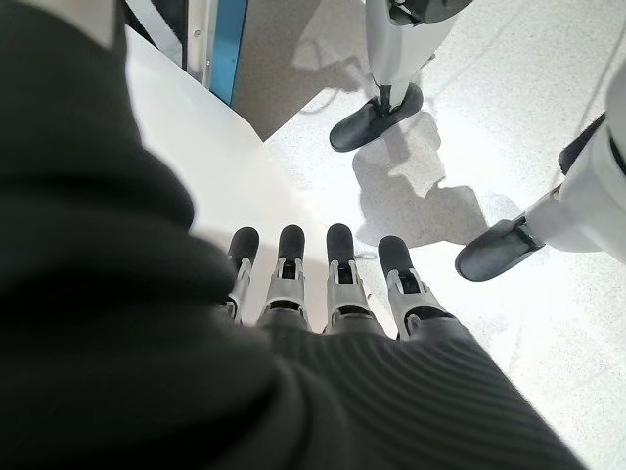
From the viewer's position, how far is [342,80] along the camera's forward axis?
0.582m

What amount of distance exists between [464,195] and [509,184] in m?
0.068

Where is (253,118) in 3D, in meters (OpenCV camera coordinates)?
(-0.077, -0.266, 0.646)

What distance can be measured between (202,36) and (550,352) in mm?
704

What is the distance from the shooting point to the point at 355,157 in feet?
1.859

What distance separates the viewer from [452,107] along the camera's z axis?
20.26 inches

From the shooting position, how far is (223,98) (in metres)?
0.490

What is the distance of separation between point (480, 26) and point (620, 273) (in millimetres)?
467

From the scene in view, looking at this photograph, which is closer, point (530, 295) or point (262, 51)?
point (530, 295)

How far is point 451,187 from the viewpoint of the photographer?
0.509m

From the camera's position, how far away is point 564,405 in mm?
439

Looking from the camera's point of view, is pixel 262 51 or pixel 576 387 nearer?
pixel 576 387

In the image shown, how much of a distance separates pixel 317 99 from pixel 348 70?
0.261 ft

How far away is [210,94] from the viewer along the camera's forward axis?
473mm

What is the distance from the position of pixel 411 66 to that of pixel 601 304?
1.520 ft

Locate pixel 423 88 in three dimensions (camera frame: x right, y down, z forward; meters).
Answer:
(0.247, -0.275, 0.531)

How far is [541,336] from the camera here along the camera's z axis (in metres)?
0.457

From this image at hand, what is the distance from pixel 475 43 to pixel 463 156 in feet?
0.666

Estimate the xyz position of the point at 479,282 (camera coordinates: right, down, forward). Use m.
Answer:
(0.313, 0.072, 0.474)

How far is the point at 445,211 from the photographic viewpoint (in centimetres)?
51.0
